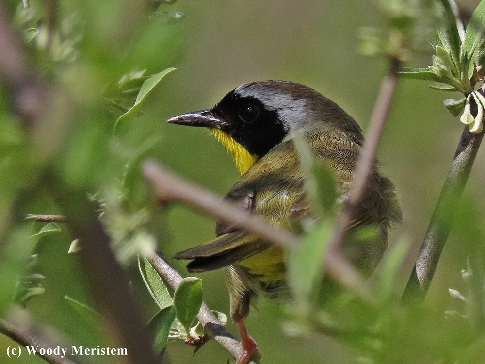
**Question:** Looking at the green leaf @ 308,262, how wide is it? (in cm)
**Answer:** approximately 0.7 centimeters

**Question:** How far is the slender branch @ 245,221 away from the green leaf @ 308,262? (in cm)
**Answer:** approximately 1.6 centimeters

